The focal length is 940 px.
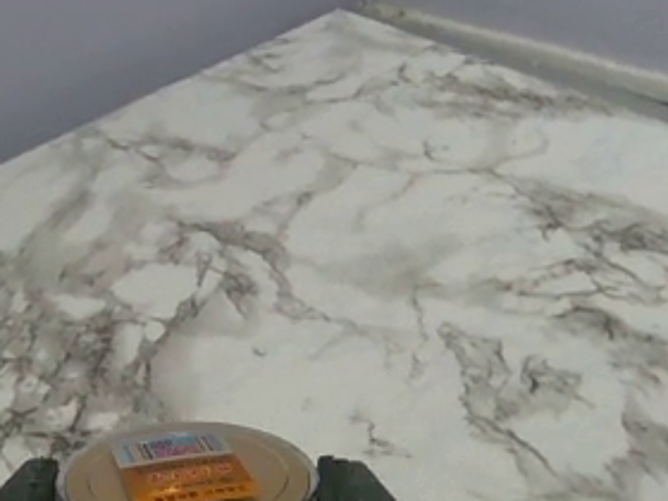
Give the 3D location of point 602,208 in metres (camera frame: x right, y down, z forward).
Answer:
(0.116, -0.017, 0.429)

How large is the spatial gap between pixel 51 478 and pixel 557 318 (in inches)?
10.74

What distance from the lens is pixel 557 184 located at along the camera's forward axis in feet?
1.494

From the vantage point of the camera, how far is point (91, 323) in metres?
0.455

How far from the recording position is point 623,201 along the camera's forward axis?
1.410 feet

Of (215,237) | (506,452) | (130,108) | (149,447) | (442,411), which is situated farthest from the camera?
(130,108)

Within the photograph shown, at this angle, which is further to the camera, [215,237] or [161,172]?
[161,172]

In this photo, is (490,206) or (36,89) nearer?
(490,206)

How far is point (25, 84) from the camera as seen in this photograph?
0.697 meters

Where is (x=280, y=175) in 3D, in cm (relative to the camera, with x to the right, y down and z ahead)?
(-3.1, -4.1, 53.7)

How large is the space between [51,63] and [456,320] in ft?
1.451

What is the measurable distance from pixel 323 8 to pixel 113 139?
0.766 ft

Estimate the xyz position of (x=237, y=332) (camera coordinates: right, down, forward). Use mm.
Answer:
(-43, 37, 416)

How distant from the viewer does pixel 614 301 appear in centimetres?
37.3

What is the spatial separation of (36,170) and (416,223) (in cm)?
30.9

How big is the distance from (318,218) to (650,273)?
0.552ft

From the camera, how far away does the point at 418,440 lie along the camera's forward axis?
333 millimetres

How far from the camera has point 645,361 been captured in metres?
0.340

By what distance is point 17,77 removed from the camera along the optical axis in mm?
693

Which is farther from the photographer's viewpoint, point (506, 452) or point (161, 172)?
point (161, 172)

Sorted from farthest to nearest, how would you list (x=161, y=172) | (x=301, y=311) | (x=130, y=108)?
(x=130, y=108), (x=161, y=172), (x=301, y=311)

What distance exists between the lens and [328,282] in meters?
0.432

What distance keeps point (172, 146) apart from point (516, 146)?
0.228 metres
